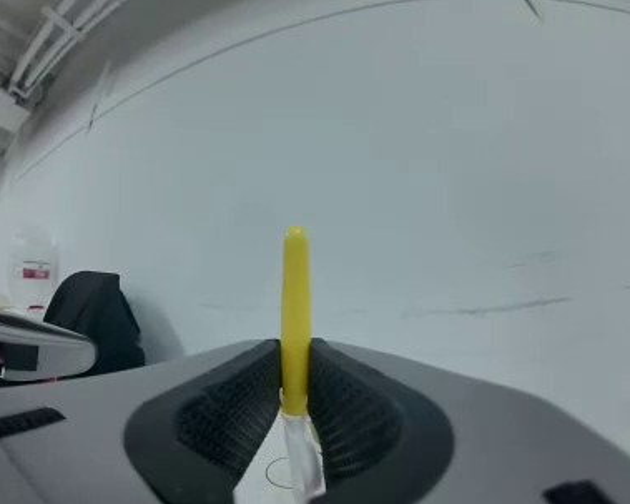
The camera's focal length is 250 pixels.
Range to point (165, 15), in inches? approx. 42.6 in
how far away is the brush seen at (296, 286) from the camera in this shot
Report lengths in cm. approx. 10.7 cm
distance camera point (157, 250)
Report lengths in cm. approx. 86.4 cm
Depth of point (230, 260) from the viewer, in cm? approx. 76.6 cm
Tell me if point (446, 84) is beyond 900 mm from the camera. no
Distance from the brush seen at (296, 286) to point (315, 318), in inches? approx. 23.3 in
